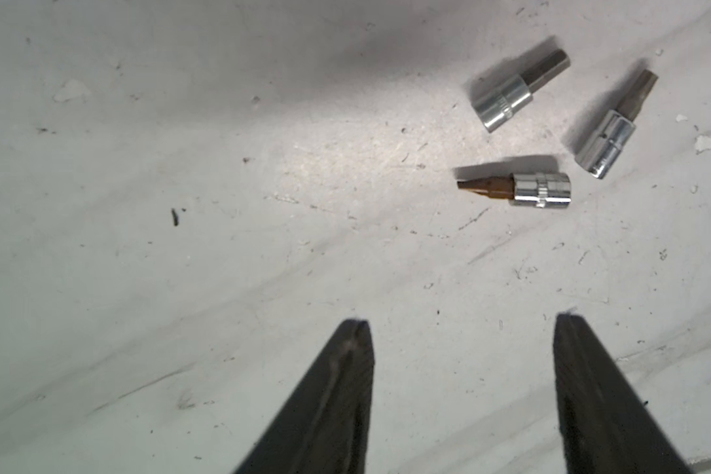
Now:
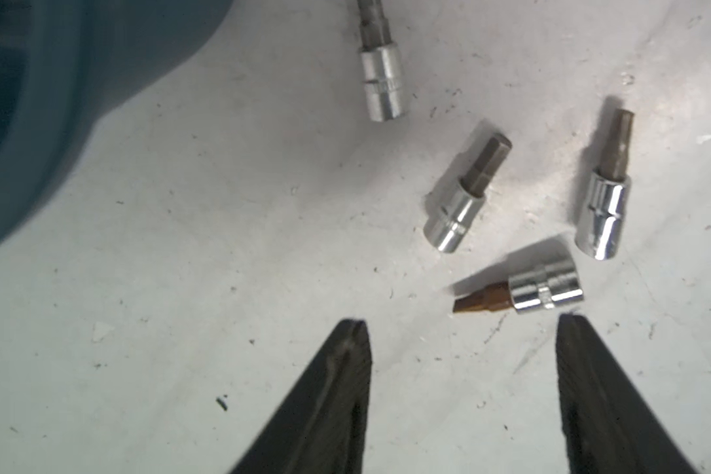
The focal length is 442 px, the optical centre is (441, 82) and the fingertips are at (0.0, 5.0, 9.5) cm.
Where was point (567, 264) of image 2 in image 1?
[564, 178]
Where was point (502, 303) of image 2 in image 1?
[503, 192]
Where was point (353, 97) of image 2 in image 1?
out of view
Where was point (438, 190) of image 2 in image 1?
[492, 78]
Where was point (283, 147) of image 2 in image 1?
out of view
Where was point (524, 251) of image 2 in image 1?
[526, 158]
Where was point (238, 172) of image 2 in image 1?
out of view
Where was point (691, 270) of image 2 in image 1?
[629, 216]
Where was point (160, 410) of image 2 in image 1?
[94, 205]
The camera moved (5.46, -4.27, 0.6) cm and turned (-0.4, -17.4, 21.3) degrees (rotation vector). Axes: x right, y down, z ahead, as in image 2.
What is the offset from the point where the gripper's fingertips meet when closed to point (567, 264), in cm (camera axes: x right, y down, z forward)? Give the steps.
Match in image 1: (564, 178)
Lens distortion: small
Corrected for the turn = (564, 178) rotated by (0.4, 17.4, -21.3) degrees = (756, 103)
Shift in x = 756 - 567 = 189 px
Pixels from centre = 756 - 441 = 315 px
Depth = (focal length * move right - pixels from centre * move ahead) / shift = (442 * 5.46 - 315 * 0.6) / 189 = (2413.32 - 189) / 189 = 2224.32 / 189 = 11.8 cm
Right of the camera ≈ 3.3 cm
Down from the camera ≈ 4.5 cm
Offset = (right, down, depth) - fingertips = (3.3, 4.5, 11.8) - (0.0, 5.0, 9.5) = (3.3, -0.5, 2.3) cm
Between the fingers? no
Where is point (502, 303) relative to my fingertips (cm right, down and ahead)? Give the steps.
Match in image 1: (503, 192)
Lens distortion: small
Corrected for the turn = (503, 192) rotated by (0.4, 17.4, -21.3) degrees = (688, 141)
Shift in x = 688 - 502 = 186 px
Pixels from centre = 688 - 441 = 247 px
Depth = (focal length * move right - pixels from centre * move ahead) / shift = (442 * 5.46 - 247 * 0.6) / 186 = (2413.32 - 148.2) / 186 = 2265.12 / 186 = 12.2 cm
Right of the camera ≈ 1.7 cm
Down from the camera ≈ 5.7 cm
Offset = (right, down, depth) - fingertips = (1.7, 5.7, 12.2) - (0.0, 5.0, 9.5) = (1.7, 0.7, 2.7) cm
Between the fingers? no
